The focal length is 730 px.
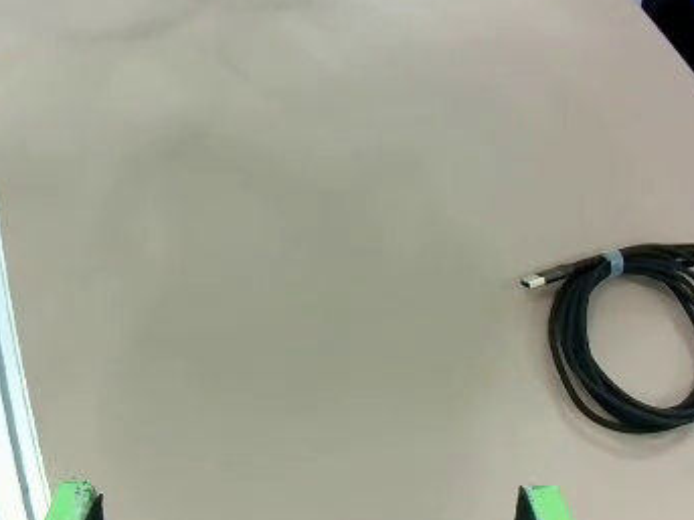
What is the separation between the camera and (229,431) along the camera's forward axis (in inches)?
15.78

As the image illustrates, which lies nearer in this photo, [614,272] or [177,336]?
[177,336]

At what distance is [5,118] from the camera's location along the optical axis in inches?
19.62

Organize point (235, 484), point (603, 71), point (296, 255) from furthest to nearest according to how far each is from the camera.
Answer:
point (603, 71)
point (296, 255)
point (235, 484)

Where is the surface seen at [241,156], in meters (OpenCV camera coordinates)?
(-0.072, -0.072, 0.500)

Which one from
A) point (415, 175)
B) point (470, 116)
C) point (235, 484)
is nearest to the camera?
point (235, 484)

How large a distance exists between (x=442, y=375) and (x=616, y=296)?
0.466 feet

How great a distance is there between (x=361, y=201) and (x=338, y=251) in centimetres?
4.4

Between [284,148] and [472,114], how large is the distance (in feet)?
0.486

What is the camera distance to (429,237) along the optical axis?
48.4cm

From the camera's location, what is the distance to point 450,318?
0.455 meters

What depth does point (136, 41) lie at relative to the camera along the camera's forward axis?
1.805ft

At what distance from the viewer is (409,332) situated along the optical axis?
446 mm

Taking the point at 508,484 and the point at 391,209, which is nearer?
the point at 508,484

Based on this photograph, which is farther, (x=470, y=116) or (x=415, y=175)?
(x=470, y=116)

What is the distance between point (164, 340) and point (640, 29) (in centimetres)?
51.7

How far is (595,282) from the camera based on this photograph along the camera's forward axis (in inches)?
18.21

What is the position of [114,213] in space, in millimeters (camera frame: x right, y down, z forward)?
(-152, -32, 465)

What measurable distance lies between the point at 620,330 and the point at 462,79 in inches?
9.10

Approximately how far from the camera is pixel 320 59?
1.832 feet

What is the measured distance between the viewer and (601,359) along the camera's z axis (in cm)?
45.4

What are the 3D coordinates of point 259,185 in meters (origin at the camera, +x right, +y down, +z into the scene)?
(-0.058, -0.051, 0.490)

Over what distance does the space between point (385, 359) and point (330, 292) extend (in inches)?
2.15
